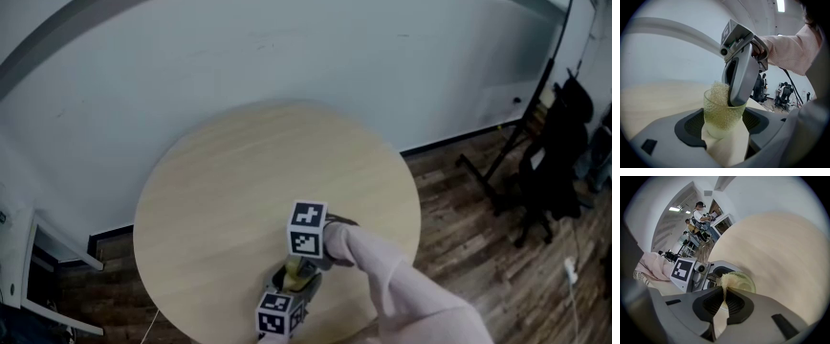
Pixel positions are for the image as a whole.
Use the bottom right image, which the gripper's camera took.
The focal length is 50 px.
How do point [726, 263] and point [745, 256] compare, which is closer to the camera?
Point [726, 263].
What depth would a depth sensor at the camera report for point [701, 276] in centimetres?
12 cm.
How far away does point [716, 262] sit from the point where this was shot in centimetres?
15 cm.
